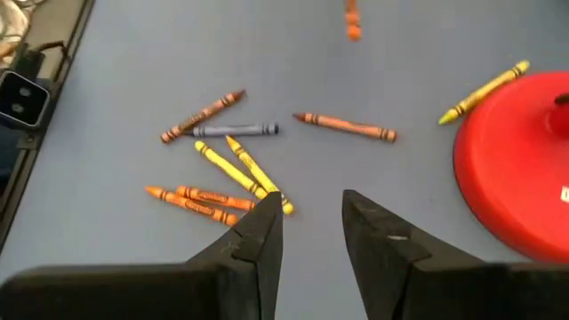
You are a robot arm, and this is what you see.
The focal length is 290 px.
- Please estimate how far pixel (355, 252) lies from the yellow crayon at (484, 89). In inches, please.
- 8.9 inches.
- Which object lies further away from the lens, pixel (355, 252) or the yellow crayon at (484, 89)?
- The yellow crayon at (484, 89).
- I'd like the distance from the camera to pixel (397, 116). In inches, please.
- 9.9 inches.
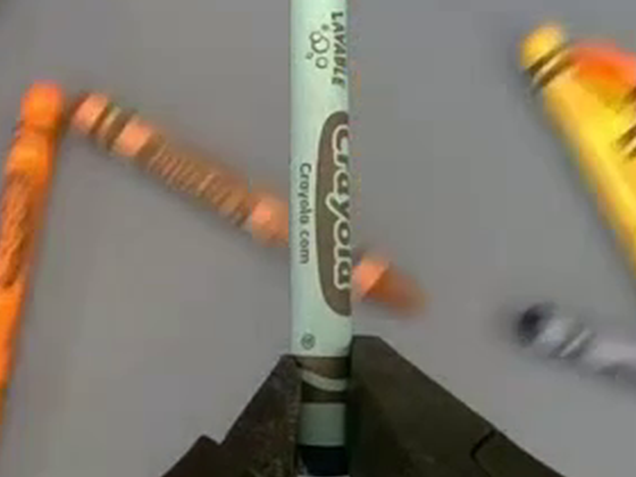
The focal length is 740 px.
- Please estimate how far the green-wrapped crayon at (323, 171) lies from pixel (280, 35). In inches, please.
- 3.5 inches.
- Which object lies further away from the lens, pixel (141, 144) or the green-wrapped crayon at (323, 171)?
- Pixel (141, 144).
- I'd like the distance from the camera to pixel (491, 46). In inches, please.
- 7.7 inches.
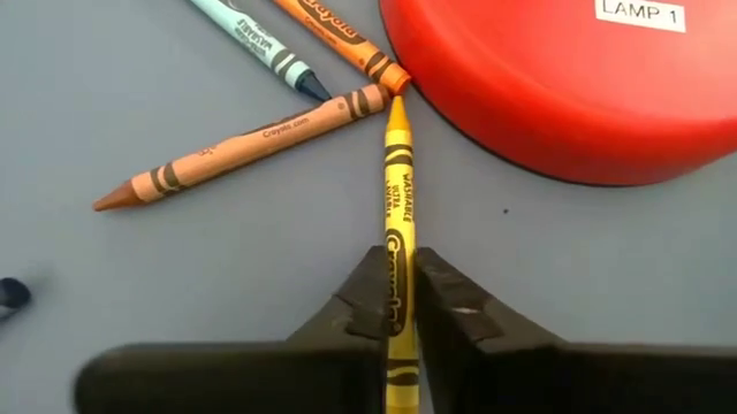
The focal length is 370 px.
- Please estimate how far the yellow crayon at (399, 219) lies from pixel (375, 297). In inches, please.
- 1.3 inches.
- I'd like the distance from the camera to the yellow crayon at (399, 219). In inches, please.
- 4.0 inches.
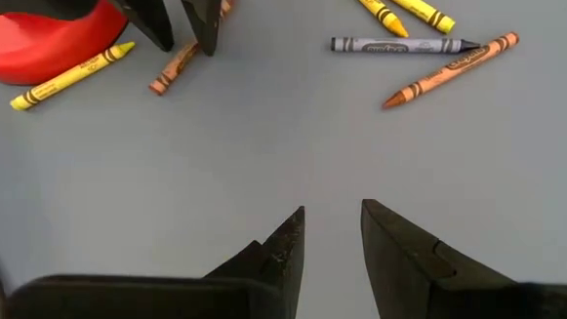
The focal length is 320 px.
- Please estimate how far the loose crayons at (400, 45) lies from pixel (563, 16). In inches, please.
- 4.0 inches.
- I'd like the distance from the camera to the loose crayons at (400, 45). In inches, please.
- 7.6 inches.
